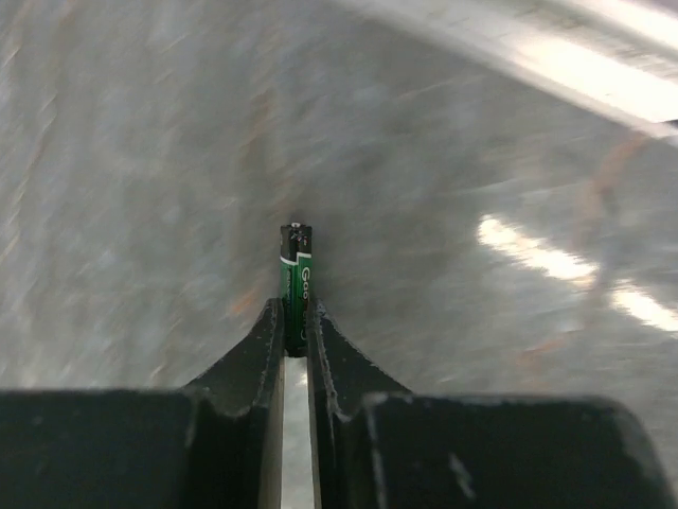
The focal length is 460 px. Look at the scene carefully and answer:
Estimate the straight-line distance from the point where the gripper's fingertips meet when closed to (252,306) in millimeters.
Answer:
19

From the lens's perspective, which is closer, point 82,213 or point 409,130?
point 409,130

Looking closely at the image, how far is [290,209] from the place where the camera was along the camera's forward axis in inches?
5.92

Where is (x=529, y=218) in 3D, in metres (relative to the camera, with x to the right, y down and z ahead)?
(0.055, -0.010, 0.138)

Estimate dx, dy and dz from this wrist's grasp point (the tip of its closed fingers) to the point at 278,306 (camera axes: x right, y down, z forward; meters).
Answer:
(-0.004, -0.002, -0.016)

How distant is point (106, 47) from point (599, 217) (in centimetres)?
16.7

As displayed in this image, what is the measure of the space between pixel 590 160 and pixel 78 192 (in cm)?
17.0

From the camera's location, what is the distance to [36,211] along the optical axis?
16.9 centimetres

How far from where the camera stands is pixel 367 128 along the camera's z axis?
5.59 inches

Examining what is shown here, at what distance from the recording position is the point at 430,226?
143 millimetres

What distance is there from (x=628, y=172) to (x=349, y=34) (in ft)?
0.289

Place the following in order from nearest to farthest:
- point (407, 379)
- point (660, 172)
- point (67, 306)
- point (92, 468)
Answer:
point (92, 468), point (660, 172), point (407, 379), point (67, 306)

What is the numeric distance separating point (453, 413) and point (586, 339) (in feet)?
0.410

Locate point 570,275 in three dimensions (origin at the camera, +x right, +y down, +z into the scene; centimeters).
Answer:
(6.7, 0.6, 13.9)

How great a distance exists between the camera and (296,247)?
0.142 m

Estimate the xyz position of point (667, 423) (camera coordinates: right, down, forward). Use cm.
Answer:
(9.5, 4.9, 14.0)

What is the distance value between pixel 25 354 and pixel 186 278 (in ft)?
0.283

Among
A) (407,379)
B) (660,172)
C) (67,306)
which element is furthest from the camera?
(67,306)

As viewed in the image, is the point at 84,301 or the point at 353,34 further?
the point at 84,301

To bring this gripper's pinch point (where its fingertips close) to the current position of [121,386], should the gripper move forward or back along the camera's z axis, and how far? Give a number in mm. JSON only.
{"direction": "forward", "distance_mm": 26}

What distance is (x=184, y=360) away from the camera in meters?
0.167

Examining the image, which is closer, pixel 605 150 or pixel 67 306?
pixel 605 150

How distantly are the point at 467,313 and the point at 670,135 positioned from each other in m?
0.072

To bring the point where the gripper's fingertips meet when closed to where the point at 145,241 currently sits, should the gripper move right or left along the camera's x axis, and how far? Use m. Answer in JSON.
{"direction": "left", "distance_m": 0.057}

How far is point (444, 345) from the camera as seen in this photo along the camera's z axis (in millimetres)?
148

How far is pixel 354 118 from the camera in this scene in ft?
0.466

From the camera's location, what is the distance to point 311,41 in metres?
0.141
